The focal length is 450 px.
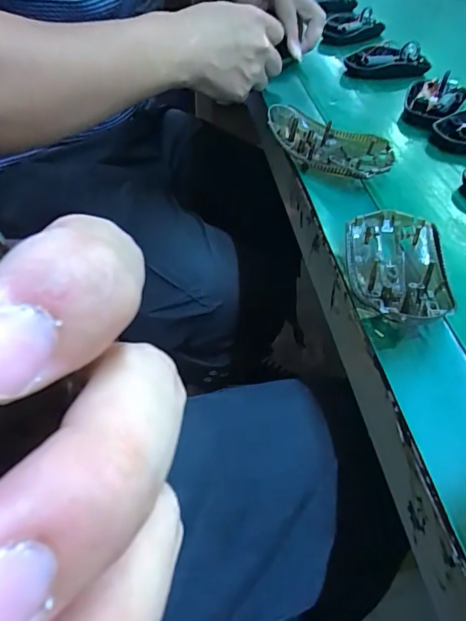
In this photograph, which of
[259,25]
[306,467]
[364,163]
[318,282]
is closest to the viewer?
[306,467]

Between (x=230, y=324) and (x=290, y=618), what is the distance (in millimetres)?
305

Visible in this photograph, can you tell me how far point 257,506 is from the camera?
0.28m

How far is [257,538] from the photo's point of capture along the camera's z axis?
0.927 feet

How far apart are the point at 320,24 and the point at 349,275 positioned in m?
0.41

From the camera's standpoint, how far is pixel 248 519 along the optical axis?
282 millimetres

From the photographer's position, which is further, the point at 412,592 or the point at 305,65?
the point at 412,592

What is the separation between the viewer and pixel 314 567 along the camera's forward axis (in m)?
0.29

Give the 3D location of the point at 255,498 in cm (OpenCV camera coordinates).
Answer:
(1.4, 11.9, 28.2)

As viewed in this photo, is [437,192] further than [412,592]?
No

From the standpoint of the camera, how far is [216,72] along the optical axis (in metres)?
0.41

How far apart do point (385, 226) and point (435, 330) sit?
0.293 ft

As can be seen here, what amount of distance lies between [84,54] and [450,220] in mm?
318

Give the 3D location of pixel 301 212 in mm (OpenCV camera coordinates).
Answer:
(57, -82, 373)

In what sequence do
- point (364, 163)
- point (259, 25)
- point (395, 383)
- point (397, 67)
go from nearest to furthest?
point (395, 383)
point (364, 163)
point (259, 25)
point (397, 67)

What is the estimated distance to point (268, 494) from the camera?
0.28 metres

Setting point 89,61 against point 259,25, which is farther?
point 259,25

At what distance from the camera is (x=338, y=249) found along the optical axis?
0.31 m

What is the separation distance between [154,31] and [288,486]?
380mm

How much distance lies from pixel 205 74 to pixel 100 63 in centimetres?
9.3

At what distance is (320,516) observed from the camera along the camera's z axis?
0.28m

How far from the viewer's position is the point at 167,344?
0.57 metres

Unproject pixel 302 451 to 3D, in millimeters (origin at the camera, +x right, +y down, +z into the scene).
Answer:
(45, 91, 289)
